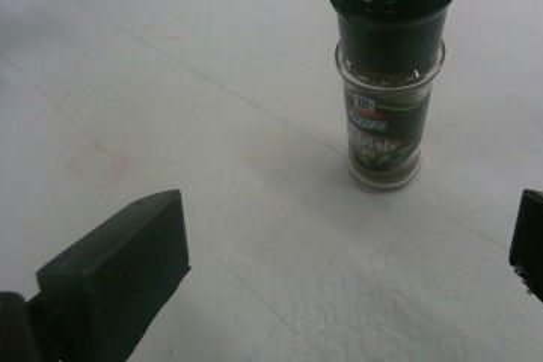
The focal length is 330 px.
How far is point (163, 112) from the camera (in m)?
0.244
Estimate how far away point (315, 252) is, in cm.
17.1
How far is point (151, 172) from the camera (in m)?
0.214
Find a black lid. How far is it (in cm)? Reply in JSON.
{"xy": [389, 27], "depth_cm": 10.1}
